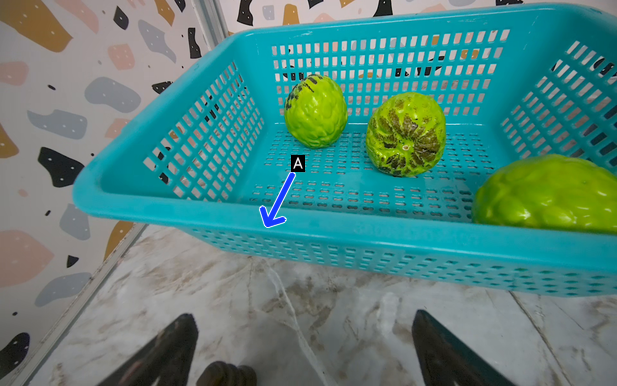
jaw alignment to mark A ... left 0.6 inches, up 1.6 inches
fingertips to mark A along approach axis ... 0.5 inches
